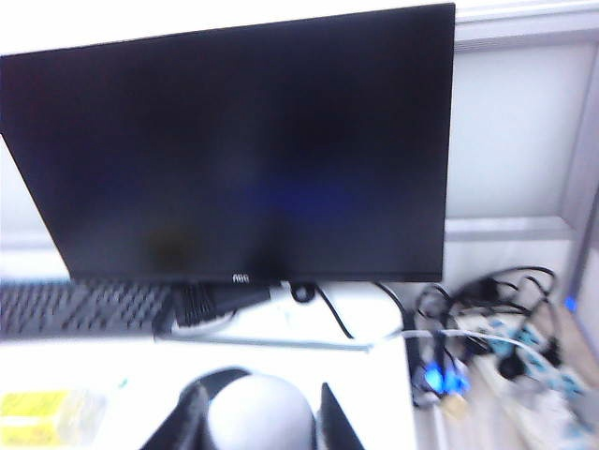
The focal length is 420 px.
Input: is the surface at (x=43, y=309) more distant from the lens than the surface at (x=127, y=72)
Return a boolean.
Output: true
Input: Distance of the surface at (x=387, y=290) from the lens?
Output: 66.4 centimetres
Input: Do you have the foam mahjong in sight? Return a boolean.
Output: false
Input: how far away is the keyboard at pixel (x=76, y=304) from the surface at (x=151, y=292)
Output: 12.1 centimetres
